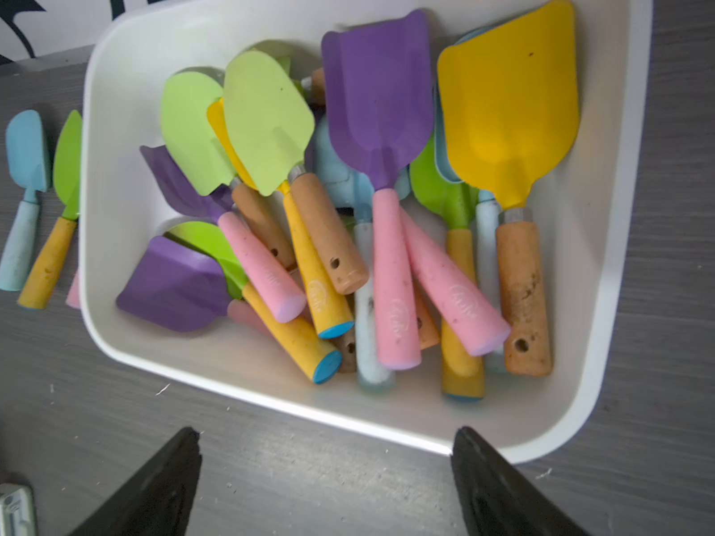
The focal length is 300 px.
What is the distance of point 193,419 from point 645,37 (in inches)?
15.96

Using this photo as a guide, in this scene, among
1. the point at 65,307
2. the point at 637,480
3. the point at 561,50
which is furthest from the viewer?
the point at 65,307

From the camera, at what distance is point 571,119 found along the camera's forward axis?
0.549 feet

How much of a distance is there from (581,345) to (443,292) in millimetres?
65

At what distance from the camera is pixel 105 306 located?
0.239 meters

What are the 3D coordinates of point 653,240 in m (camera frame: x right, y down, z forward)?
(0.181, -0.016, 0.203)

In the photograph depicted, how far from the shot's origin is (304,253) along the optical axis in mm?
201

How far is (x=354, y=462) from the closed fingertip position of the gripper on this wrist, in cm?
18.7

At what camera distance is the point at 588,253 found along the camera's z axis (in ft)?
0.501

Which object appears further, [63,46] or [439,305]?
[63,46]

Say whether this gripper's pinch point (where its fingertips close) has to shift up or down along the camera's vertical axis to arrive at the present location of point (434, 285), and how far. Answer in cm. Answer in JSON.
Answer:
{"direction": "up", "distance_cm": 4.1}

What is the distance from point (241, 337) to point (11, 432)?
43.3cm

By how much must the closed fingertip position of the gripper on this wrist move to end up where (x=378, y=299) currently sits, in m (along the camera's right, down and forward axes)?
(0.020, -0.034, 0.086)

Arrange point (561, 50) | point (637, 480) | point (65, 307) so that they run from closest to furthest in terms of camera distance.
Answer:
1. point (561, 50)
2. point (637, 480)
3. point (65, 307)

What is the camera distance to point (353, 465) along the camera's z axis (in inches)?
9.93

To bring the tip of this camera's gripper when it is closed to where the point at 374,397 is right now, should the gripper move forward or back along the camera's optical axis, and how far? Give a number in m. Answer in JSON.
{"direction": "forward", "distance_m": 0.097}

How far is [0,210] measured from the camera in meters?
0.378

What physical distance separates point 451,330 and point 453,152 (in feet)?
0.335

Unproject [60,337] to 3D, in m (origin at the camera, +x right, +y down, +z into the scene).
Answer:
(-0.377, 0.082, 0.346)

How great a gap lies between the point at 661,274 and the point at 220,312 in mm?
315

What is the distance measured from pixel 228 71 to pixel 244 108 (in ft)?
0.094

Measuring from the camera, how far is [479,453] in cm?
8.4

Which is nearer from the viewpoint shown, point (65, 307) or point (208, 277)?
point (208, 277)

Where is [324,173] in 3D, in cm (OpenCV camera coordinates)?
(-2.5, -6.2, 21.2)

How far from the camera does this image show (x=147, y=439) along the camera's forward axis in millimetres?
310

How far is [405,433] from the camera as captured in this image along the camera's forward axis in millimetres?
168
